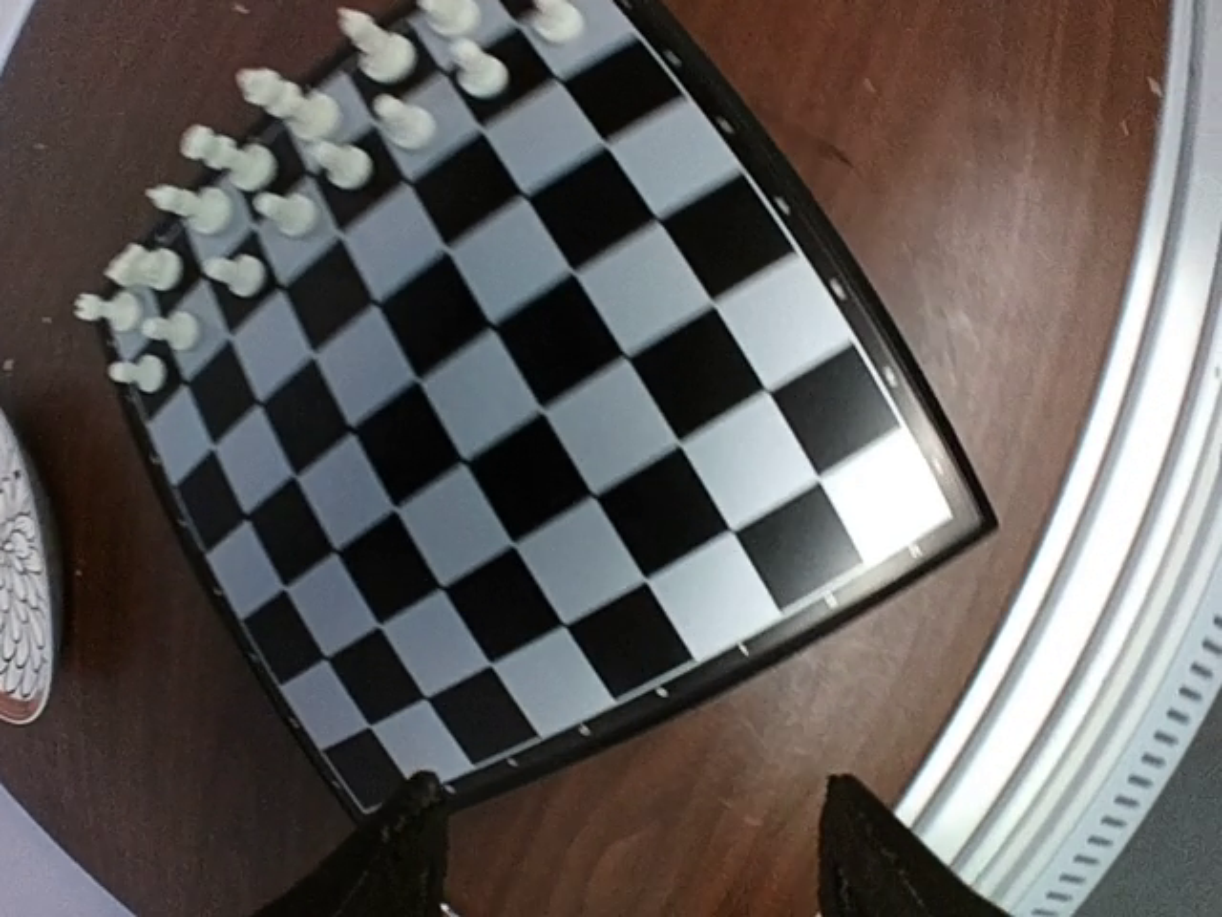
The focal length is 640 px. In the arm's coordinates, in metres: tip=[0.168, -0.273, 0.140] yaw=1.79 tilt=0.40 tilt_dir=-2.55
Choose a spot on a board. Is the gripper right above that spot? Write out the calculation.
Board: at (569, 430)
Where the gripper would land: (687, 624)
Error right in the image: about -0.037 m
Error up in the image: about 0.063 m
Image right, in the arm's axes = (cos(yaw), sin(yaw)) = (cos(1.79), sin(1.79)) = (-0.217, 0.976)
Image up, in the arm's axes = (-sin(yaw), cos(yaw)) = (-0.976, -0.217)
Move = error right * image right + error up * image up = -0.037 * (-0.217, 0.976) + 0.063 * (-0.976, -0.217) = (-0.053, -0.050) m
Target = tip + move = (0.168, -0.273) + (-0.053, -0.050) = (0.115, -0.323) m
Distance to move = sqrt((-0.053)^2 + (-0.050)^2) = 0.073 m
Lined up (within 0.02 m)? 0.073 >= 0.02, so no
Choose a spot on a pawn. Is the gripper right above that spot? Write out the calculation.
Pawn: at (243, 272)
Where the gripper would land: (687, 624)
Error right in the image: about -0.166 m
Error up in the image: about 0.126 m
Image right, in the arm's axes = (cos(yaw), sin(yaw)) = (cos(1.79), sin(1.79)) = (-0.217, 0.976)
Image up, in the arm's axes = (-sin(yaw), cos(yaw)) = (-0.976, -0.217)
Move = error right * image right + error up * image up = -0.166 * (-0.217, 0.976) + 0.126 * (-0.976, -0.217) = (-0.087, -0.189) m
Target = tip + move = (0.168, -0.273) + (-0.087, -0.189) = (0.081, -0.462) m
Distance to move = sqrt((-0.087)^2 + (-0.189)^2) = 0.208 m
Lined up (within 0.02 m)? 0.208 >= 0.02, so no
